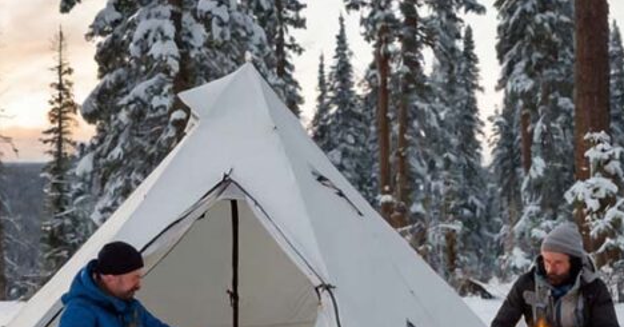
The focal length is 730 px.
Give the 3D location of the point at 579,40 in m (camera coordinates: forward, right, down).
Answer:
(8.53, 3.15, -1.43)

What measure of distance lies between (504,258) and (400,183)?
412cm

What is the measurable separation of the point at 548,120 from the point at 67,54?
17.2m

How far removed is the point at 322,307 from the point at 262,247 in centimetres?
288

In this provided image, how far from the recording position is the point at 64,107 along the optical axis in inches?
1098

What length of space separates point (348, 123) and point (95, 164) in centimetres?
1503

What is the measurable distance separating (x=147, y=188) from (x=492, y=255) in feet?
121

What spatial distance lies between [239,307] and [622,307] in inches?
200

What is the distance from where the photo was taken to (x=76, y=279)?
202 inches

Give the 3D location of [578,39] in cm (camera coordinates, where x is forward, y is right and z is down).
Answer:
(851, 312, -145)

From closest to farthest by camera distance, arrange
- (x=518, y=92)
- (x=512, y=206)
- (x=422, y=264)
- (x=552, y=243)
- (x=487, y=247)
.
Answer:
(x=552, y=243) < (x=422, y=264) < (x=518, y=92) < (x=512, y=206) < (x=487, y=247)

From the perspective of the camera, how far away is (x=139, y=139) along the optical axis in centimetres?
1407

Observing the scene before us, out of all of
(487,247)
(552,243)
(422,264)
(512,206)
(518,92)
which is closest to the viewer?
(552,243)

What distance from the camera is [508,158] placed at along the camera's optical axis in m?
32.7

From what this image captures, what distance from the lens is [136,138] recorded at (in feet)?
46.7

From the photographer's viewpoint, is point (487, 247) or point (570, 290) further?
point (487, 247)

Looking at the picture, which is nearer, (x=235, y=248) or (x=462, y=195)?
(x=235, y=248)

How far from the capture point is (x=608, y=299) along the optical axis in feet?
16.5

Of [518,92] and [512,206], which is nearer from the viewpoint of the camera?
[518,92]

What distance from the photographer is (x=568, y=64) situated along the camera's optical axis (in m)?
20.6

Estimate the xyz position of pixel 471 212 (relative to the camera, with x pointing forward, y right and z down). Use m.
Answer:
(31.38, 6.96, 2.17)

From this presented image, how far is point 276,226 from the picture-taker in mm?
6057

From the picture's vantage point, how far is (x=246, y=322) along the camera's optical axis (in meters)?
8.65
